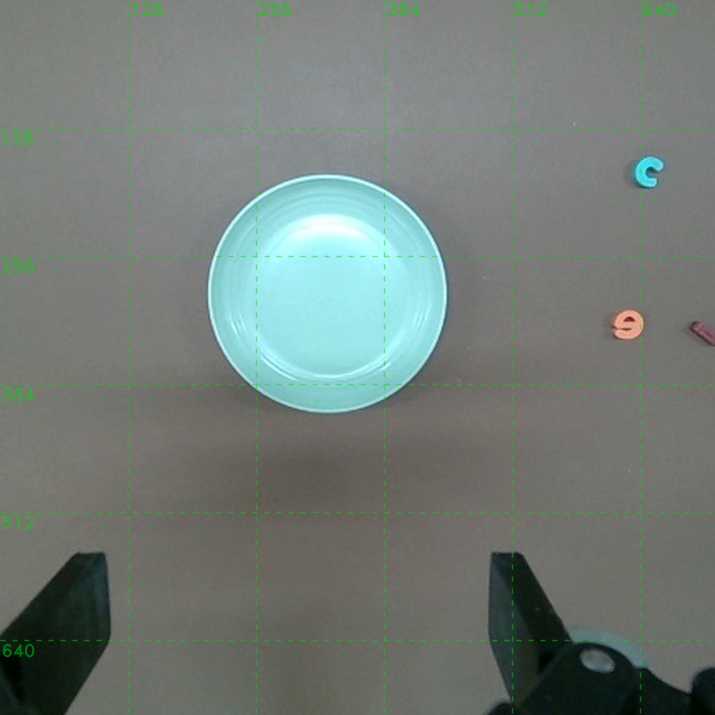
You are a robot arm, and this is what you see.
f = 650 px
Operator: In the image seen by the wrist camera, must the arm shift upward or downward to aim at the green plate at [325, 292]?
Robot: Up.
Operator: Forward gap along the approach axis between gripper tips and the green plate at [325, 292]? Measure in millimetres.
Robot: Around 394 mm.
